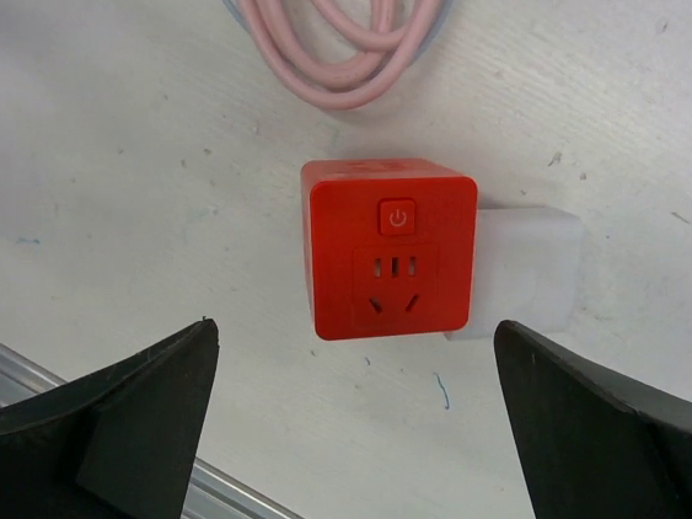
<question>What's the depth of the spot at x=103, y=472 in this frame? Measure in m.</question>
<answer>Around 0.084 m.</answer>
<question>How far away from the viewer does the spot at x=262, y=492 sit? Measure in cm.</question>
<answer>31.4 cm from the camera.</answer>
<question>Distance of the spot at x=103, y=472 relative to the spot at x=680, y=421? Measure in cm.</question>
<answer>That's roughly 9.5 cm.</answer>
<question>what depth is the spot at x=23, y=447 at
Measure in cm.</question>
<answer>Depth: 6.5 cm.</answer>
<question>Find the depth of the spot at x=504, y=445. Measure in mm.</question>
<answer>Depth: 267 mm.</answer>
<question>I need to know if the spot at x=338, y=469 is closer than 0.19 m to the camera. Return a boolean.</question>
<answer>false</answer>
